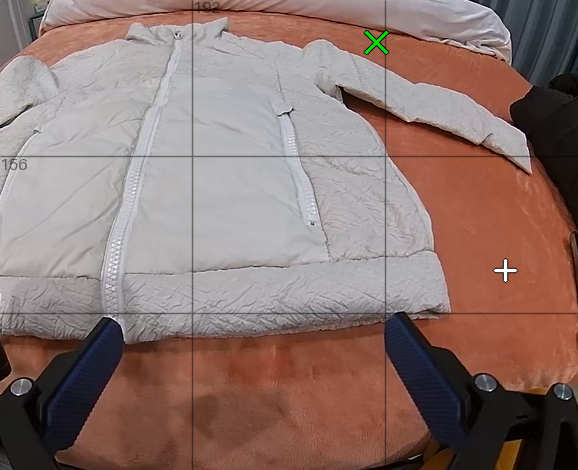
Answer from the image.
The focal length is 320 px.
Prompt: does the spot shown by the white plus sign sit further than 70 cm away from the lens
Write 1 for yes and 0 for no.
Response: 0

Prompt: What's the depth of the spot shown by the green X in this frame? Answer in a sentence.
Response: The picture puts the spot shown by the green X at a depth of 71.7 cm.

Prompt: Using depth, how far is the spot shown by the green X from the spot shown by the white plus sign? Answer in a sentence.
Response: The segment joining the spot shown by the green X and the spot shown by the white plus sign has a length of 68.6 cm.

